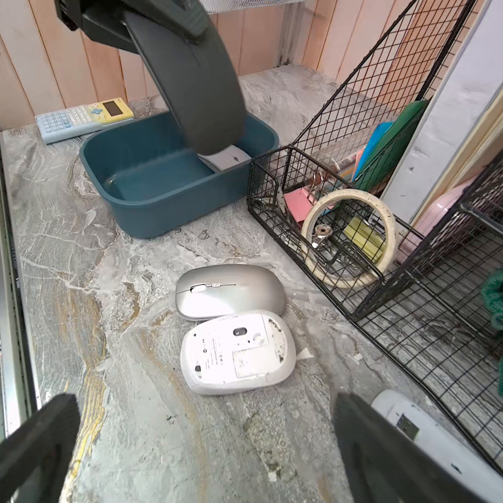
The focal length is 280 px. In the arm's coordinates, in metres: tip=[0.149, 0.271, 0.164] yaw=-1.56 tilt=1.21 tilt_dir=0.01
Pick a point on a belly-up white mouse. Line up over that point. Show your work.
Belly-up white mouse: pixel (237, 355)
Going straight down, the gripper lands at: (211, 473)
Offset right in the picture: about 0.021 m
Offset up in the picture: about 0.072 m
Picture right, in the arm's axes = (cos(yaw), sin(yaw)) = (cos(-1.56), sin(-1.56)) = (0.011, -1.000)
Picture up, in the arm's axes = (-sin(yaw), cos(yaw)) = (1.000, 0.011)
Move = offset right * picture right + offset up * picture up = 0.021 * (0.011, -1.000) + 0.072 * (1.000, 0.011) = (0.072, -0.020) m
Target = tip + move = (0.149, 0.271) + (0.072, -0.020) = (0.221, 0.251) m
Distance to move = sqrt(0.072^2 + (-0.020)^2) = 0.075 m
Lined up before the move (within 0.02 m)? 0.075 >= 0.02, so no
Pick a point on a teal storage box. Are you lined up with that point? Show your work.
Teal storage box: pixel (144, 152)
Going straight down, the gripper lands at: (211, 473)
Offset right in the picture: about -0.101 m
Offset up in the picture: about 0.358 m
Picture right, in the arm's axes = (cos(yaw), sin(yaw)) = (cos(-1.56), sin(-1.56)) = (0.011, -1.000)
Picture up, in the arm's axes = (-sin(yaw), cos(yaw)) = (1.000, 0.011)
Move = offset right * picture right + offset up * picture up = -0.101 * (0.011, -1.000) + 0.358 * (1.000, 0.011) = (0.357, 0.105) m
Target = tip + move = (0.149, 0.271) + (0.357, 0.105) = (0.506, 0.376) m
Distance to move = sqrt(0.357^2 + 0.105^2) = 0.372 m
Lined up (within 0.02 m)? 0.372 >= 0.02, so no
